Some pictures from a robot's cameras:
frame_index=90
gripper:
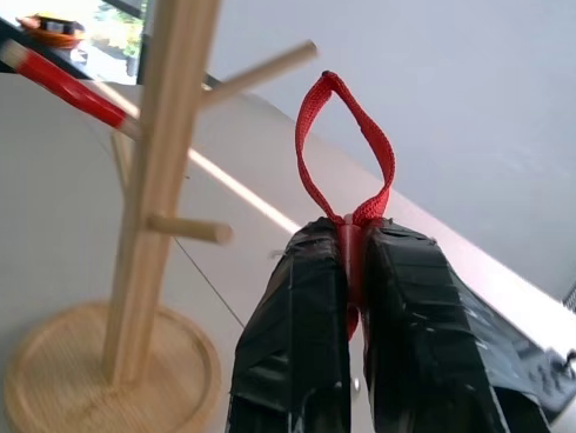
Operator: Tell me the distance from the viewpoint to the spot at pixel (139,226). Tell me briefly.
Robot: Roughly 21.9cm from the viewpoint.
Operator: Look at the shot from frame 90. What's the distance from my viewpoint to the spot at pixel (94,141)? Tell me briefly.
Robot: The spot at pixel (94,141) sits about 55.5cm away.
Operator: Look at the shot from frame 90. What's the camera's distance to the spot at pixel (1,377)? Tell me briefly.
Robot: Depth: 28.0cm.
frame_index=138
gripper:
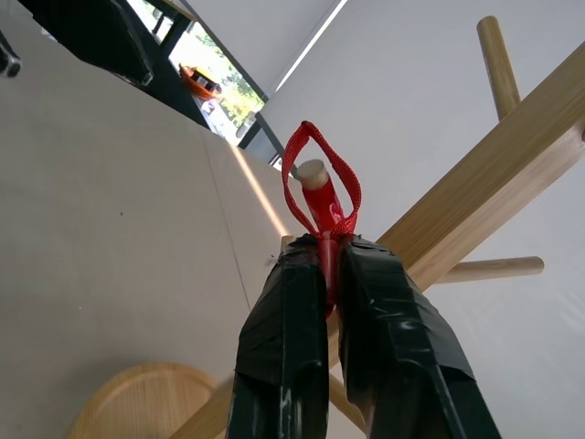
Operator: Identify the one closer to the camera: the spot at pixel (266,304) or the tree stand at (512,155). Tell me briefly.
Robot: The nearer one is the spot at pixel (266,304).
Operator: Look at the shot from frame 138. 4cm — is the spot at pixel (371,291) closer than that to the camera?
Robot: no
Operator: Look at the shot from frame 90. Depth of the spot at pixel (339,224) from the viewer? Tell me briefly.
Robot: 9.5cm or so.
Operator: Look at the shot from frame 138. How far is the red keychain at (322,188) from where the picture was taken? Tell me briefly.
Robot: The depth is 9.8cm.
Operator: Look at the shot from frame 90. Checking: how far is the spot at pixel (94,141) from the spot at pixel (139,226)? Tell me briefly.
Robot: They're about 38.4cm apart.
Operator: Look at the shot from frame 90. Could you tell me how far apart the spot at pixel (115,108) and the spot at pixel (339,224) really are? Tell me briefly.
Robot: My estimate is 13.6cm.
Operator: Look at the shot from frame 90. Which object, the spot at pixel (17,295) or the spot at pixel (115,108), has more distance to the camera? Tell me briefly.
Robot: It's the spot at pixel (17,295).
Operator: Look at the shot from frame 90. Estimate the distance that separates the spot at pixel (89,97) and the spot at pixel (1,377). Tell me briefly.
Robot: 19.3cm
